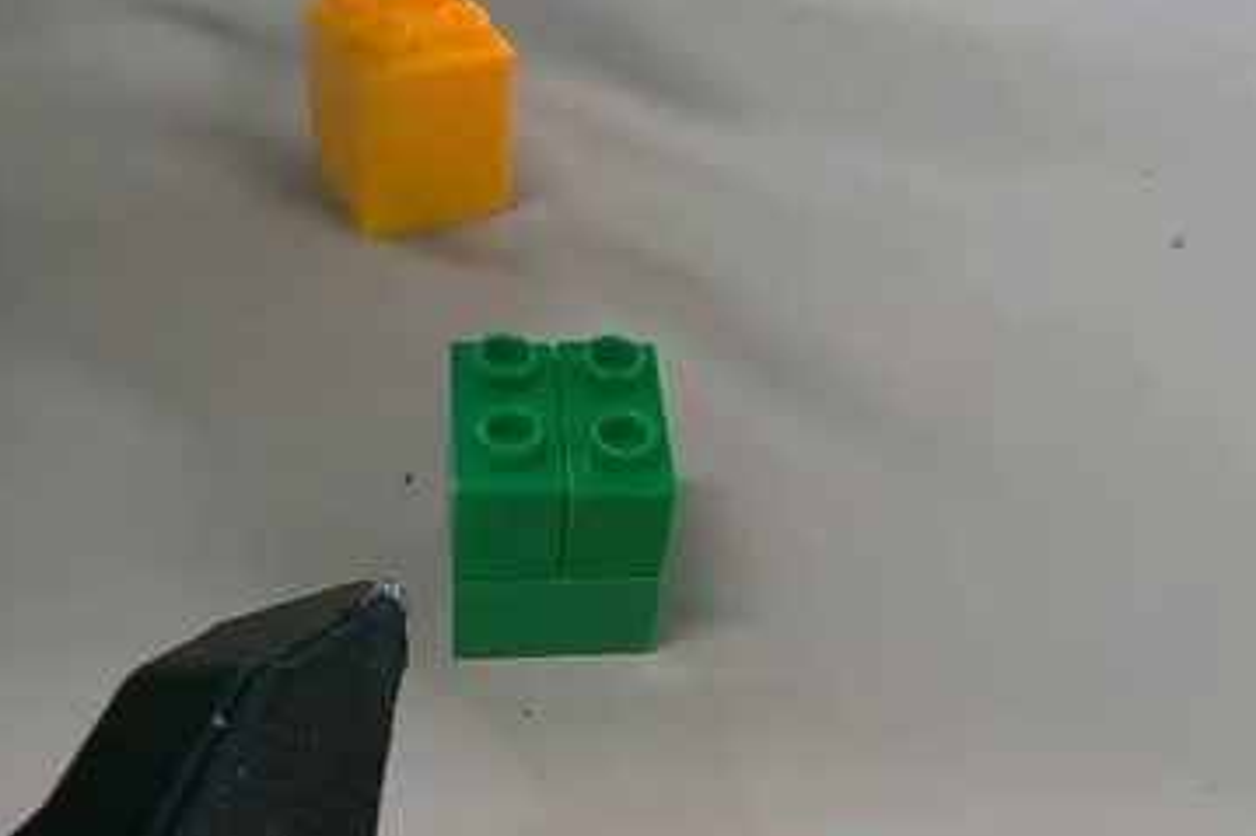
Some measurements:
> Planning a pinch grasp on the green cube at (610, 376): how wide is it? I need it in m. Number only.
0.015
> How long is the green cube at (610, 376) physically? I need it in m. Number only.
0.036
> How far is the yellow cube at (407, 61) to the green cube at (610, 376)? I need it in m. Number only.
0.084
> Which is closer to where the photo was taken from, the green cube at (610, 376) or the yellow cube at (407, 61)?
green cube
